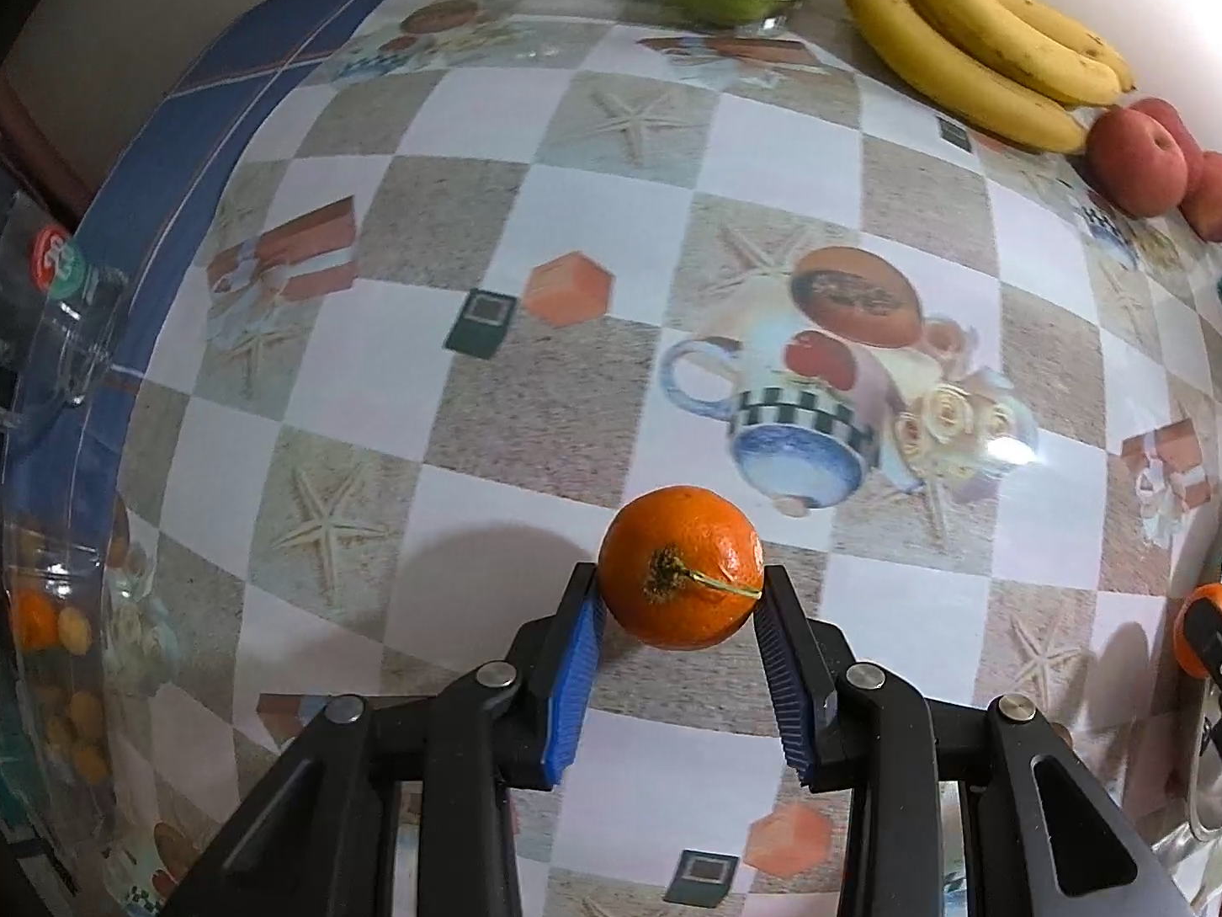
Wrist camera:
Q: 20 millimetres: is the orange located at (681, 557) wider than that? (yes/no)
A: yes
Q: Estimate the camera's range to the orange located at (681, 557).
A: The orange located at (681, 557) sits about 9.5 centimetres away.
